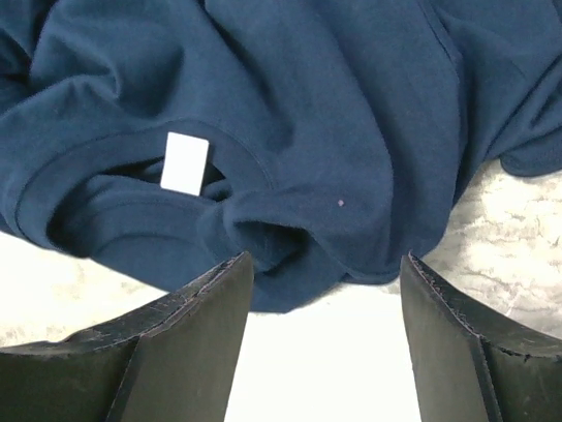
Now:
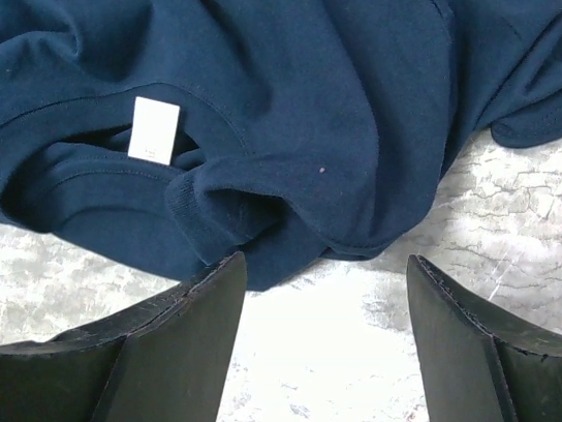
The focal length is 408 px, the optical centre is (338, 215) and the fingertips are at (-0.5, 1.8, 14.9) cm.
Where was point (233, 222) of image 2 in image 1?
[259, 250]
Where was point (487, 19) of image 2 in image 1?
[493, 60]
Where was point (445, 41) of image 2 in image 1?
[454, 82]
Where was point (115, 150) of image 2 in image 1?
[149, 181]
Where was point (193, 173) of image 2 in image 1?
[223, 205]
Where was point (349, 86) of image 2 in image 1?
[365, 123]
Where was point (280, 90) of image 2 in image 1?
[301, 127]
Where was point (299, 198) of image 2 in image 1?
[319, 229]
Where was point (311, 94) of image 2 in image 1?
[330, 131]
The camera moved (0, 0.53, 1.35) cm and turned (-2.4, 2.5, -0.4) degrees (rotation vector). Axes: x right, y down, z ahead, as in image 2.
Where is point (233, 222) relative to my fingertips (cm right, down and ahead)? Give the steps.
Match in image 1: (259, 250)
Lens distortion: small, but the point shifts too little to triangulate reliably
Estimated depth ≈ 17.6 cm
Right of the camera = (x - centre x) × depth / focal length = (233 - 338) × 17.6 / 408 = -4.5 cm
Down from the camera = (y - centre y) × depth / focal length = (222 - 215) × 17.6 / 408 = 0.3 cm
Offset = (right, down, depth) - fingertips = (-4.5, 0.3, 17.6) - (-0.5, 1.8, 14.9) = (-4.0, -1.5, 2.7) cm
Would closing now pinch that exact spot? no
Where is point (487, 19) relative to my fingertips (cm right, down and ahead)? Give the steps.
Match in image 1: (493, 60)
Lens distortion: small
Without the rotation = (493, 60) rotated by (2.4, -2.5, 0.4) degrees = (476, 44)
Parallax in y = 44 - 19 = 25 px
Pixels from centre = 44 - 215 = -171 px
Depth = (focal length × move down - pixels from centre × move ahead) / parallax = (408 × 0.53 - (-171) × 1.35) / 25 = (216.24 - (-230.85)) / 25 = 447.09 / 25 = 17.9 cm
Right of the camera = (x - centre x) × depth / focal length = (487 - 338) × 17.9 / 408 = 6.5 cm
Down from the camera = (y - centre y) × depth / focal length = (19 - 215) × 17.9 / 408 = -8.6 cm
Offset = (right, down, depth) - fingertips = (6.5, -8.6, 17.9) - (-0.5, 1.8, 14.9) = (7.0, -10.4, 3.0) cm
Would closing now pinch that exact spot? no
